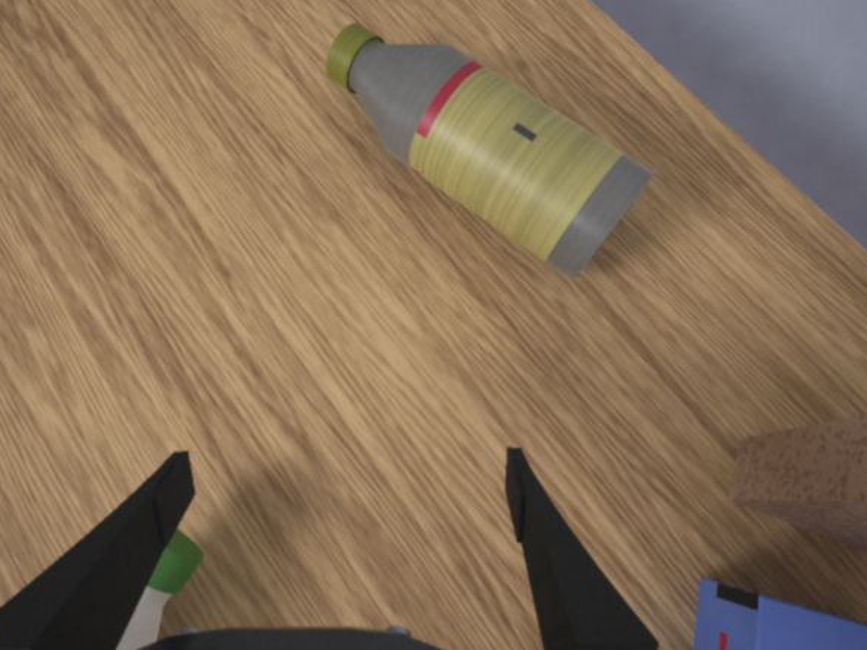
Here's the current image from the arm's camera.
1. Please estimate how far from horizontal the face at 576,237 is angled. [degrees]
53 deg
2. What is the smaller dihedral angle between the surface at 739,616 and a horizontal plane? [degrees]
90 deg
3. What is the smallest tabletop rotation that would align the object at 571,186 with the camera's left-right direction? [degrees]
38 deg
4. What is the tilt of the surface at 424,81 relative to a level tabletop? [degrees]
15 deg
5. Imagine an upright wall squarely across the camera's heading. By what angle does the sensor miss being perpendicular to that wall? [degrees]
16 deg
